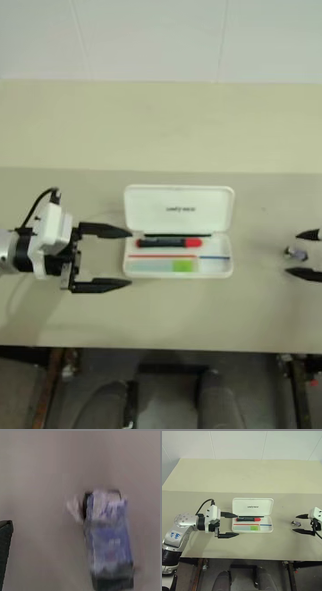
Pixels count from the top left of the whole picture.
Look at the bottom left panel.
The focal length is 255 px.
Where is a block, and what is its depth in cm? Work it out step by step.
Pixel: (107, 542)
Edges: (92, 491), (124, 590)
Apparent size = √((124 - 92)² + (590 - 491)²) = 104 px
Actual size ≈ 4.5 cm
Depth = focal length · actual size / apparent size = 255 · 4.5 / 104 = 11.0 cm
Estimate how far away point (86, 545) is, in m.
0.11
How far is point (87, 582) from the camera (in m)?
0.11
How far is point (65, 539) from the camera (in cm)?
11.6
